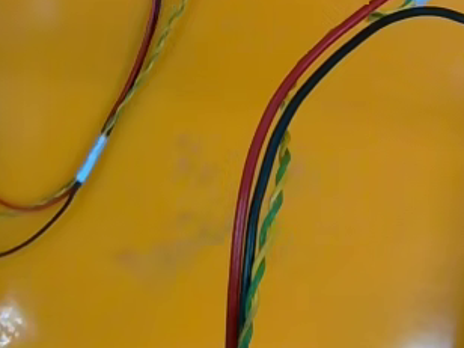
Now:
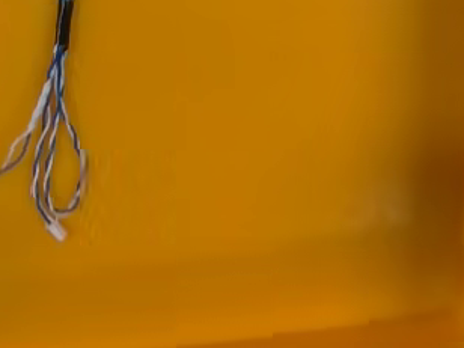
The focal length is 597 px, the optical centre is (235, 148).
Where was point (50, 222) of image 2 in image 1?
out of view
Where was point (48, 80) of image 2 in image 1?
out of view
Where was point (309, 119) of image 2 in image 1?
out of view
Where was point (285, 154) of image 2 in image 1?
out of view
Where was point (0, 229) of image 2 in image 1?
out of view
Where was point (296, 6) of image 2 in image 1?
out of view
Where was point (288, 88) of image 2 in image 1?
out of view
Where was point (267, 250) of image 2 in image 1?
out of view
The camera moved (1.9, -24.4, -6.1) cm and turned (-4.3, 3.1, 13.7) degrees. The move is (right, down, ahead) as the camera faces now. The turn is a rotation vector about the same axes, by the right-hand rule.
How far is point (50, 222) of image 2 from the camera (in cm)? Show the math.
Match in image 1: out of view, so can't triangulate
Depth ~ 24.7 cm
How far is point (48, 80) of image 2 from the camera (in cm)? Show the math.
Match in image 1: out of view, so can't triangulate
Depth ~ 22.5 cm
